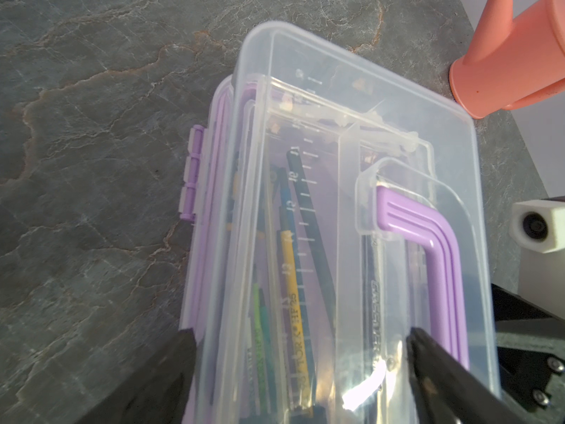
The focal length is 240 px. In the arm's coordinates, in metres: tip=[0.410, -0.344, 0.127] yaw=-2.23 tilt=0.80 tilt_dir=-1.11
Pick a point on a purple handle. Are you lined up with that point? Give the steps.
Purple handle: pixel (408, 218)
Spot straight below the gripper: (239, 305)
Offset right in the image ≈ 0.051 m
Offset up in the image ≈ 0.048 m
Image right, in the arm's axes = (cos(yaw), sin(yaw)) = (cos(-2.23), sin(-2.23)) = (-0.612, -0.790)
Image up, in the arm's axes = (-sin(yaw), cos(yaw)) = (0.790, -0.612)
Move = offset right × image right + offset up × image up = 0.051 × (-0.612, -0.790) + 0.048 × (0.790, -0.612) = (0.007, -0.070) m
Goal = tip + move = (0.410, -0.344) + (0.007, -0.070) = (0.417, -0.414) m
Length of the move = √(0.007² + (-0.070)²) = 0.070 m
Lined up (within 0.02 m)? 0.070 ≥ 0.02, so no
